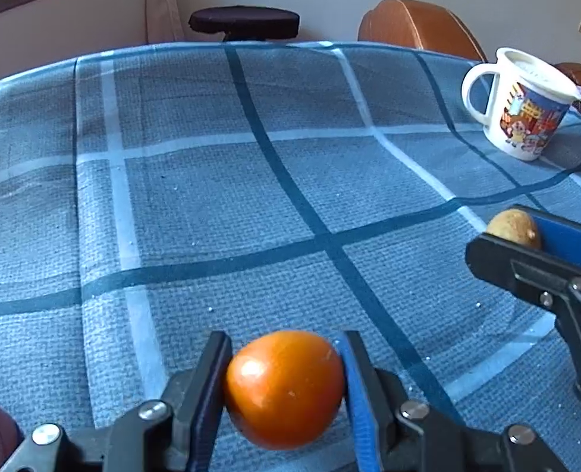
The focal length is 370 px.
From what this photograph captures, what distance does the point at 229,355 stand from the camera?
10.9 centimetres

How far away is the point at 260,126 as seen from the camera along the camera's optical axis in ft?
0.86

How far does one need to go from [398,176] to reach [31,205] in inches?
9.86

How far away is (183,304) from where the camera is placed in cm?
15.5

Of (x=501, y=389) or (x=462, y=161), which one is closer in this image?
(x=501, y=389)

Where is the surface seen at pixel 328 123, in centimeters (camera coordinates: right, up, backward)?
(3.1, 9.2, -28.7)

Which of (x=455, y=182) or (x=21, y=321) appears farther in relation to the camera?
(x=455, y=182)

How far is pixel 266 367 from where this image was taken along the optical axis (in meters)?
0.09

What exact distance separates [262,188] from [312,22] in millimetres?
2268

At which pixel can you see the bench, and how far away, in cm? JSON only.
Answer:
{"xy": [245, 22], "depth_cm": 162.3}

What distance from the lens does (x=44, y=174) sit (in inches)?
7.69

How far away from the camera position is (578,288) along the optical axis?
0.275 ft

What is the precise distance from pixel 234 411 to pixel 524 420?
13.3 cm

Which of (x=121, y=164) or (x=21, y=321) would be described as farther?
(x=121, y=164)

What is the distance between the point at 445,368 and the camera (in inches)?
5.75

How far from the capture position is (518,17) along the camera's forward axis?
1769 mm

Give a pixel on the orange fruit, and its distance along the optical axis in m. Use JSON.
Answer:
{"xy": [284, 389], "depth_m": 0.088}

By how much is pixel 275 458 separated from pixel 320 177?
177 mm

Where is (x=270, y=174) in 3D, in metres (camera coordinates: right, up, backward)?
(-0.013, 0.040, -0.235)
